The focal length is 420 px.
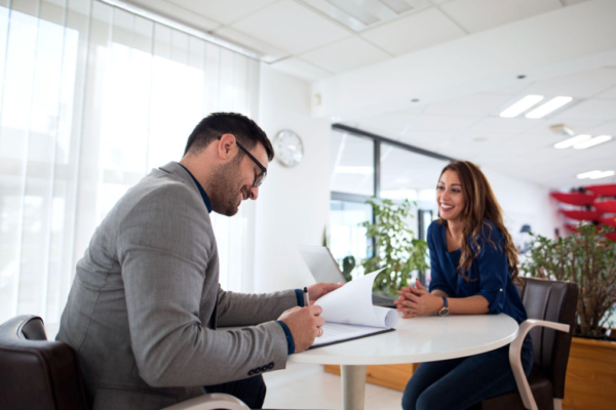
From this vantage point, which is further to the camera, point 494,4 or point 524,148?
point 524,148

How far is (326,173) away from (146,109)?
6.82ft

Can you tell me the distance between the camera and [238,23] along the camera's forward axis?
3.17m

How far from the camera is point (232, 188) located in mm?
1305

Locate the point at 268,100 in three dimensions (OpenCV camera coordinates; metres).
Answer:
(-0.37, -0.98, 3.97)

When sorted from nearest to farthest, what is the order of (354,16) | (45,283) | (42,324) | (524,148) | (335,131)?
(42,324) → (45,283) → (354,16) → (335,131) → (524,148)

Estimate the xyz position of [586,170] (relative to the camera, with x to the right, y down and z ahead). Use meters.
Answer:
(5.96, -0.74, 9.04)

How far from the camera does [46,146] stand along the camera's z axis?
8.33 feet

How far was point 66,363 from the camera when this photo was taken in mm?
829

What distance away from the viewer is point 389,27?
317 centimetres

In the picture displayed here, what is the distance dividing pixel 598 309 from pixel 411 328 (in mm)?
2296

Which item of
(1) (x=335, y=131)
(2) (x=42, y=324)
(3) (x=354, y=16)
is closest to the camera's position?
(2) (x=42, y=324)

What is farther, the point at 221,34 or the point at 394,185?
the point at 394,185

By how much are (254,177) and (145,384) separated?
0.66m

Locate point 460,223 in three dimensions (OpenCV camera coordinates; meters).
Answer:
(0.73, 0.09, 2.03)

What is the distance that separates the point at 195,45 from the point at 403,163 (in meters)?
4.50

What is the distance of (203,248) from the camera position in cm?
100

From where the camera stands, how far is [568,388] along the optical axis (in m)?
2.65

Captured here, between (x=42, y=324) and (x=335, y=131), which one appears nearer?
(x=42, y=324)

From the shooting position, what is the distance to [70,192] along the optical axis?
2625mm

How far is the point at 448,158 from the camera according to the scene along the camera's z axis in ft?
24.9

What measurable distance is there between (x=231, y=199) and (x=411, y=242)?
388cm

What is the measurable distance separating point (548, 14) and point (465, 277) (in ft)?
7.18
